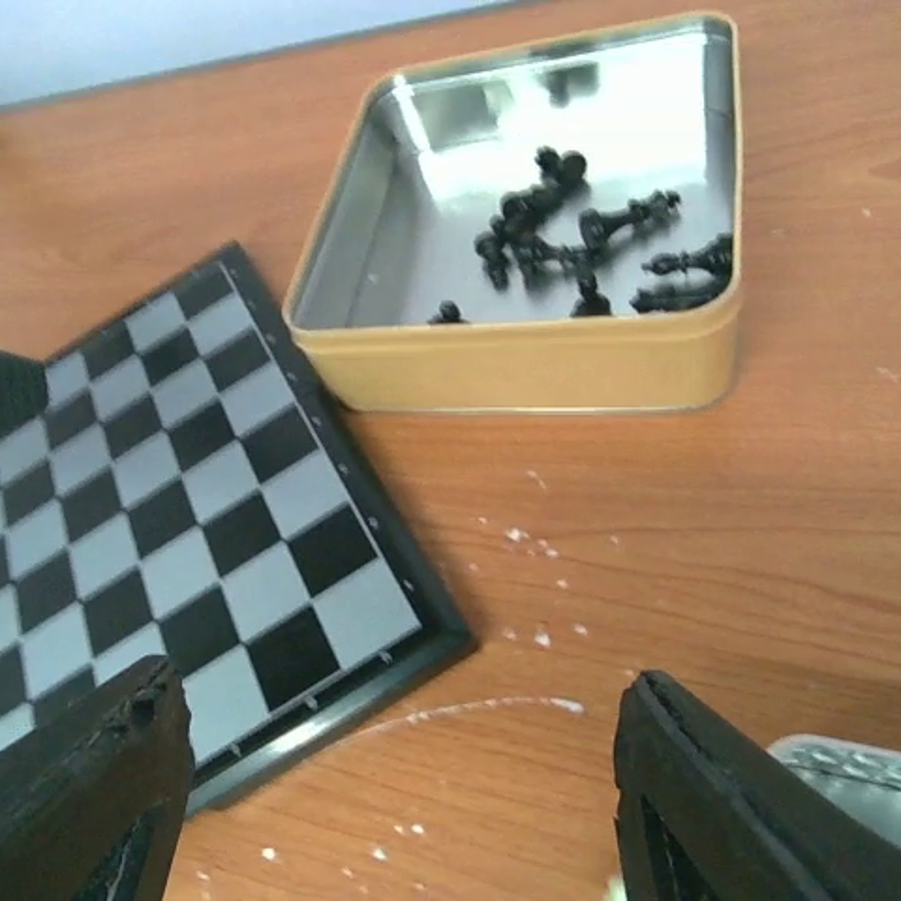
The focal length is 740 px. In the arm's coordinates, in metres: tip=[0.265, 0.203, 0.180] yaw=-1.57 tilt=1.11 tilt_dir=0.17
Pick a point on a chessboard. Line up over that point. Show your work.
Chessboard: at (188, 511)
Going straight down, the gripper lands at: (590, 840)
Error right in the image ~ -0.157 m
Error up in the image ~ 0.134 m
Image right, in the arm's axes = (cos(yaw), sin(yaw)) = (cos(-1.57), sin(-1.57)) = (0.001, -1.000)
Image up, in the arm's axes = (-sin(yaw), cos(yaw)) = (1.000, 0.001)
Move = error right * image right + error up * image up = -0.157 * (0.001, -1.000) + 0.134 * (1.000, 0.001) = (0.134, 0.157) m
New position = tip + move = (0.265, 0.203) + (0.134, 0.157) = (0.399, 0.360) m
Distance to move = sqrt(0.134**2 + 0.157**2) = 0.206 m
Lined up to begin with (within 0.02 m)? 0.206 >= 0.02, so no
